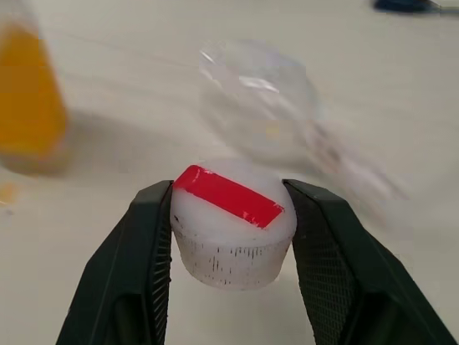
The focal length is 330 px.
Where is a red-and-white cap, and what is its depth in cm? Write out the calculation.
Position in the image: (230, 225)
Endpoints: (229, 289), (238, 160)
Apparent size = sqrt((238 - 229)^2 + (289 - 160)^2) = 129 px
Real size: about 3.3 cm
Distance from the camera = focal length * real size / apparent size = 330 * 3.3 / 129 = 8.4 cm
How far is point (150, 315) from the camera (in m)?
0.061
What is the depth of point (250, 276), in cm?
8.1
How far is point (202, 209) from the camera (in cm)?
8.2
